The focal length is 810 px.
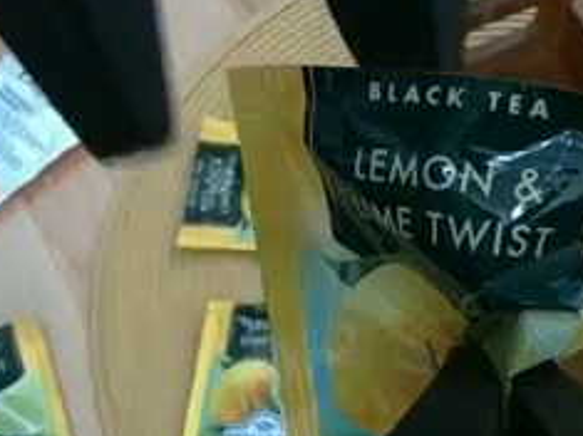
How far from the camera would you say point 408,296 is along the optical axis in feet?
0.349

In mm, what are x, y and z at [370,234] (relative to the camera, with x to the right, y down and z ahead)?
(11, 2, 107)

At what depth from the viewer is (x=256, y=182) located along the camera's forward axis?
0.378 feet

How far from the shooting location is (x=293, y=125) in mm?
109

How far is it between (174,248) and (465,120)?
287 millimetres

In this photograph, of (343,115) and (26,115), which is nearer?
(343,115)

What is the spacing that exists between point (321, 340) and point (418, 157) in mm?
31

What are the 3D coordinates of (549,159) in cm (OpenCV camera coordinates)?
(3.2, -0.7, 9.7)

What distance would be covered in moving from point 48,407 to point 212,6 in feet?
0.708

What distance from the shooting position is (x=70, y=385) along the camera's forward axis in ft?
1.170

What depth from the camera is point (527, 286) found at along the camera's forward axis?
0.098m

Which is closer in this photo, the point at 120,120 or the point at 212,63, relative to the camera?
the point at 120,120

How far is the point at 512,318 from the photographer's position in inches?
3.89

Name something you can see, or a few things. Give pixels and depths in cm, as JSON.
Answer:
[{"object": "dark green-and-yellow tea sachet", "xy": [465, 221], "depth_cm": 9.9}]

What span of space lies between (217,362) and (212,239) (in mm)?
58

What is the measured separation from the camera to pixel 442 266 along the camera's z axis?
10.2 centimetres

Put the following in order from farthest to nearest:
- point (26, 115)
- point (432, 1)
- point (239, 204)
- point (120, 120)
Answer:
1. point (26, 115)
2. point (239, 204)
3. point (432, 1)
4. point (120, 120)

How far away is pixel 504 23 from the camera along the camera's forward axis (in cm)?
36.8
